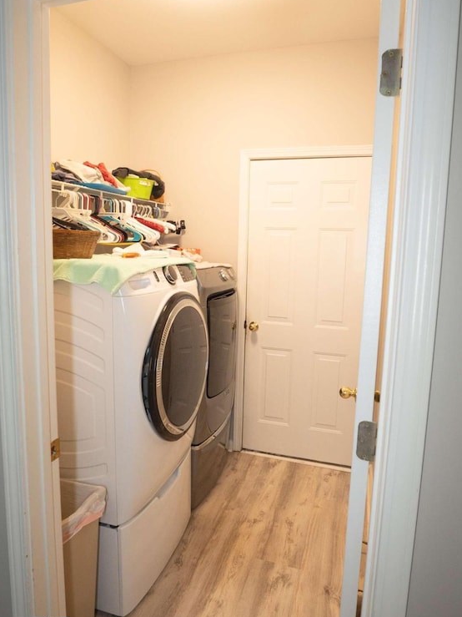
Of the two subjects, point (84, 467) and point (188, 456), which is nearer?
point (84, 467)

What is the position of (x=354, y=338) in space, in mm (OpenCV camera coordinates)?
(838, 201, 2533)

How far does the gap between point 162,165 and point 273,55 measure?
1.06 metres

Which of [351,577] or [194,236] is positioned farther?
[194,236]

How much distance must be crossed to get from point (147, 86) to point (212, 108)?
54cm

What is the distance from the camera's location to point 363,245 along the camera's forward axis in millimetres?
2427

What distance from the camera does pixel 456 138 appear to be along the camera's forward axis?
60cm

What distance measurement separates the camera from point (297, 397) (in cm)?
271

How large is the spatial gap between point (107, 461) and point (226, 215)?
1.82m

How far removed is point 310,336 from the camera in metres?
2.62

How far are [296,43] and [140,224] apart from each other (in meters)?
1.56

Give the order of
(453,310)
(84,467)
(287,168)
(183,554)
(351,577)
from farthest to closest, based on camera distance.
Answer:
(287,168), (183,554), (84,467), (351,577), (453,310)

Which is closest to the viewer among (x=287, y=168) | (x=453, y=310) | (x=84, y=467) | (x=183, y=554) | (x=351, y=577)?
(x=453, y=310)

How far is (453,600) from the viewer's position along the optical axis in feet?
2.29

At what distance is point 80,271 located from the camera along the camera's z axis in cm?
132

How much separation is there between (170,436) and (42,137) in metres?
1.18

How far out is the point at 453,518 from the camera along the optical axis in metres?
0.68

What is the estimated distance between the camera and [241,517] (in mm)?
2127

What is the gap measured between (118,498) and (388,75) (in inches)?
60.1

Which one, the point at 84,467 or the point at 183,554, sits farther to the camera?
the point at 183,554

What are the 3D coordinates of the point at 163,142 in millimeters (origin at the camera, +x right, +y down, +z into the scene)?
(-507, -1240, 2721)

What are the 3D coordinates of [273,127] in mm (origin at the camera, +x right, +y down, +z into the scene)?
(293, -1238, 2491)

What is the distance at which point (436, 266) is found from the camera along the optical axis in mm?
629
